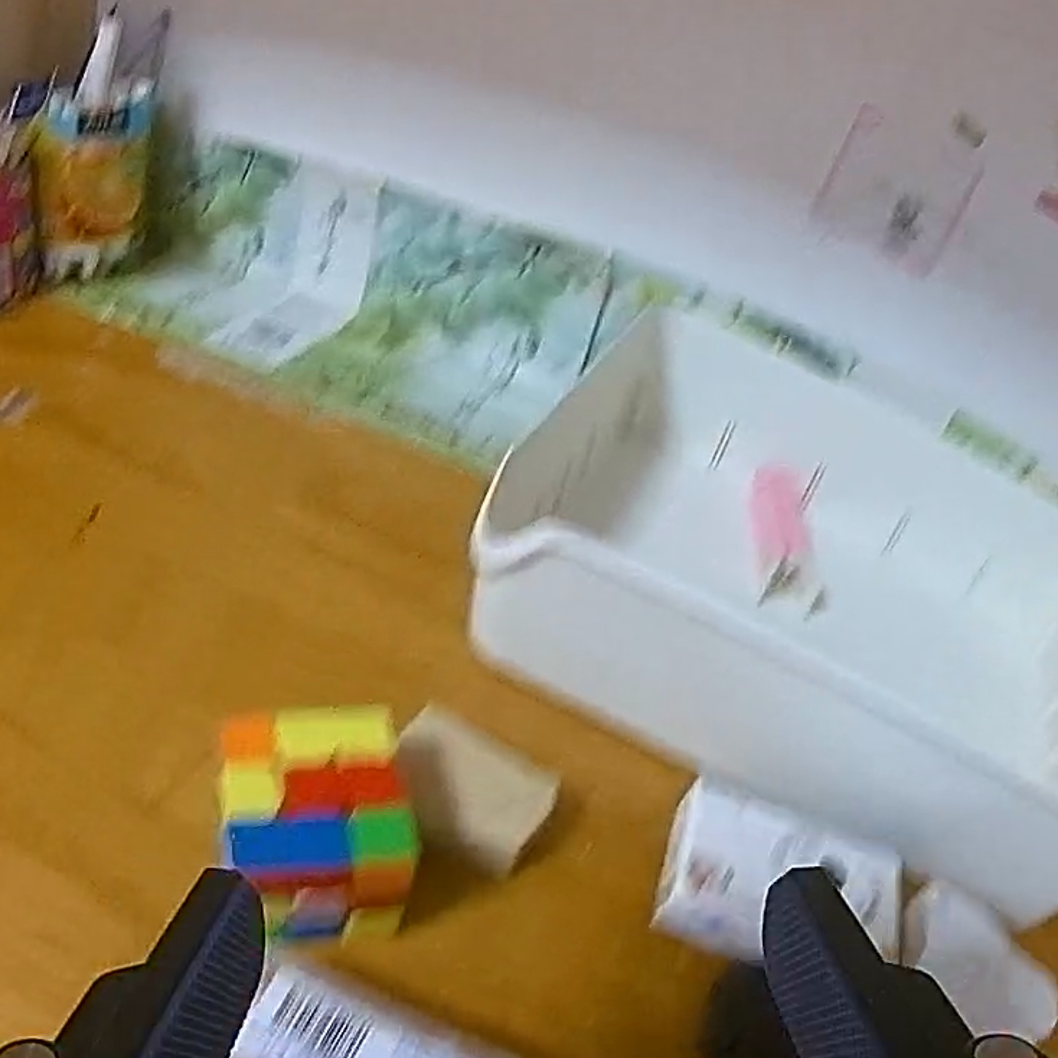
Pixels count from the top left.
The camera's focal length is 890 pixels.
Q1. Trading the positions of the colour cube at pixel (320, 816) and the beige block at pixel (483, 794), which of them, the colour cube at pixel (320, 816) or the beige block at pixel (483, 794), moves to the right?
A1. The colour cube.

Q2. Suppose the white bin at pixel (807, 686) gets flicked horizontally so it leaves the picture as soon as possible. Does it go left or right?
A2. Right.

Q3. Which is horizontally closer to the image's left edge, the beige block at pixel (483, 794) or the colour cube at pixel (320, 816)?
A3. The colour cube.

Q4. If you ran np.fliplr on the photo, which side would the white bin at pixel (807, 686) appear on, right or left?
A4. Left.

